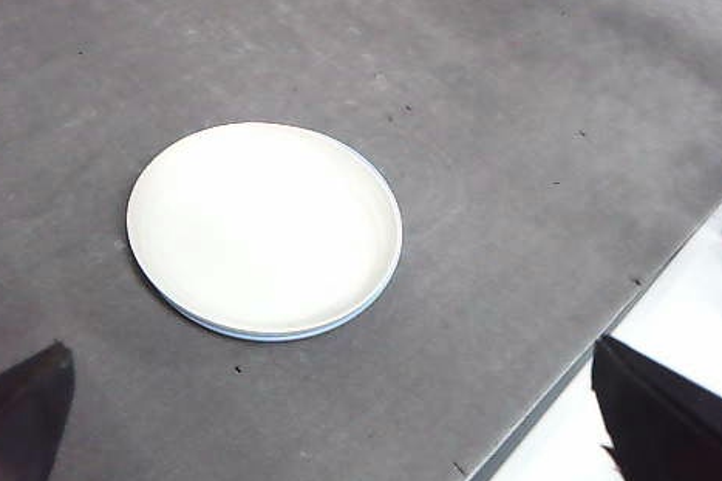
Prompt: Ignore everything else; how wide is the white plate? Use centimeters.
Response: About 20.8 cm.

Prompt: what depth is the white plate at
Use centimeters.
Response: Roughly 55.2 cm.

